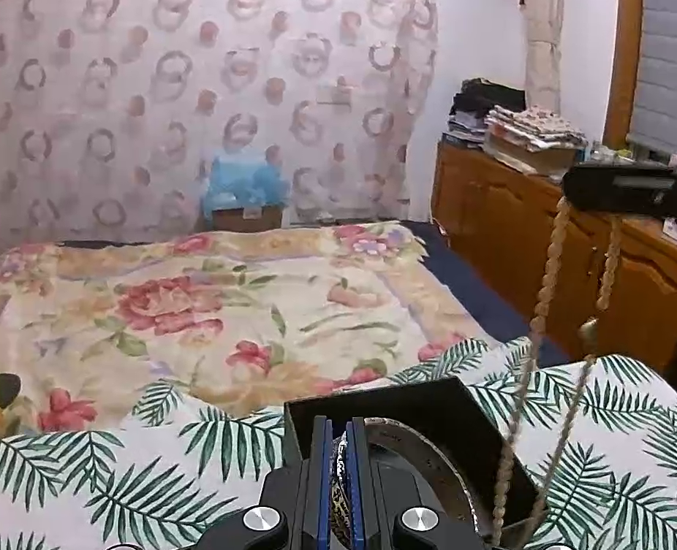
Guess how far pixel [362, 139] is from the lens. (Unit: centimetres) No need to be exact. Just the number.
209

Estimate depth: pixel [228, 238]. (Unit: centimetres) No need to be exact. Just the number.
138

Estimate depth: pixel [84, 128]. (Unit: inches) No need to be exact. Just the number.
66

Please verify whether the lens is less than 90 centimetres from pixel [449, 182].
No.

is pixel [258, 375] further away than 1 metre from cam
No.

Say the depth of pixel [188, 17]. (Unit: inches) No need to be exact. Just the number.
64

